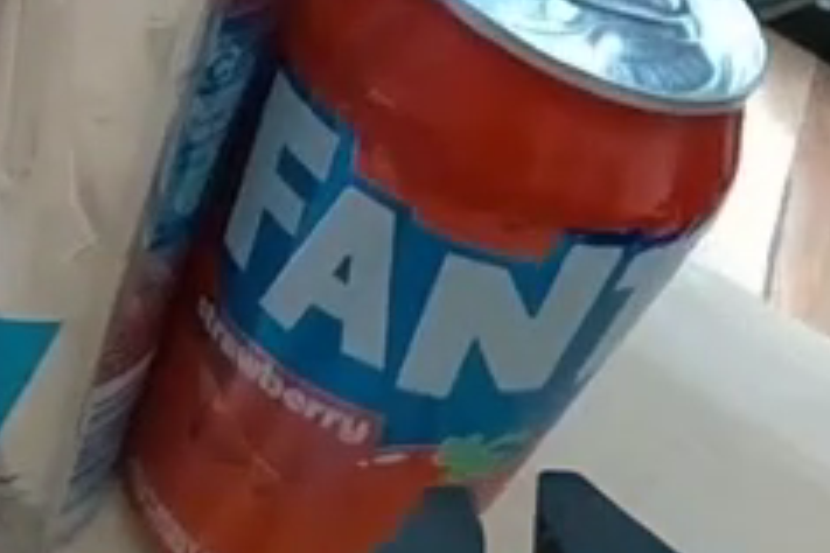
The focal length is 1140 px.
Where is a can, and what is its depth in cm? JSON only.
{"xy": [495, 141], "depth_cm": 12.8}
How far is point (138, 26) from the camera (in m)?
0.12
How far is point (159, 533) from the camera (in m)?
0.20
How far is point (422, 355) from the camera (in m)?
0.15
